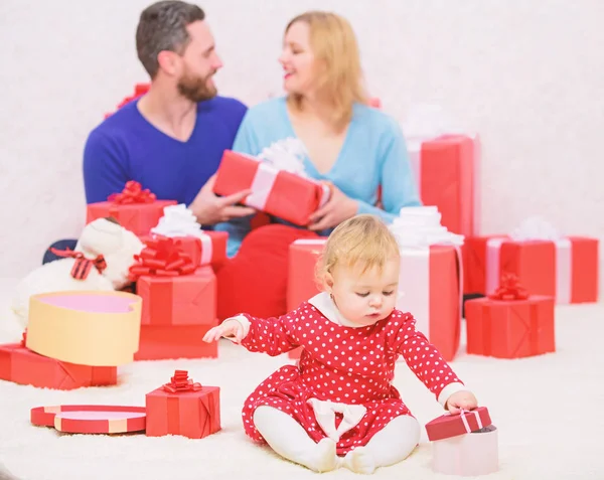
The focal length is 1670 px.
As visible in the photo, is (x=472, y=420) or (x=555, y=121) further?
(x=555, y=121)

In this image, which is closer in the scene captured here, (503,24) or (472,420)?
(472,420)

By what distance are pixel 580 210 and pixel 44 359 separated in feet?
8.11

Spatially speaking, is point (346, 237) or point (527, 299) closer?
point (346, 237)

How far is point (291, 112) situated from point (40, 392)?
5.35ft

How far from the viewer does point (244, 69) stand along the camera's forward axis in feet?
18.2

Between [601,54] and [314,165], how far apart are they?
1215mm

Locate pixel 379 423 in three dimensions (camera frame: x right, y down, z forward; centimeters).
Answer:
(12, 28, 258)

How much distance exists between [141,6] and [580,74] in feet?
4.76

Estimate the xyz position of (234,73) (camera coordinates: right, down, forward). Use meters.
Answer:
(-0.23, -0.55, 5.56)

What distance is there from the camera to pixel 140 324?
12.2 feet

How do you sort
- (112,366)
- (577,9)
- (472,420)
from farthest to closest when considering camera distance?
(577,9)
(112,366)
(472,420)

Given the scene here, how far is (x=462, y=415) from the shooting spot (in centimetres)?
237

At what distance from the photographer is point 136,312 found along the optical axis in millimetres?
3370

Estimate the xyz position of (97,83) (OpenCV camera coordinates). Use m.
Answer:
(-0.68, -0.52, 5.54)

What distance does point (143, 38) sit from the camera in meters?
4.77

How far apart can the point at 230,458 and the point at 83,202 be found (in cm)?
318

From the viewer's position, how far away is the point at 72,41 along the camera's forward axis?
18.1 ft

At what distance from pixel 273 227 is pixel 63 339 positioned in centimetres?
112

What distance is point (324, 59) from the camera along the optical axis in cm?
453

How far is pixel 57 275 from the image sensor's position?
146 inches

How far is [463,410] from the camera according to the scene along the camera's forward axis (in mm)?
2387

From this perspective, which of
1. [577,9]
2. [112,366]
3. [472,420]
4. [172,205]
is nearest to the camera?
[472,420]
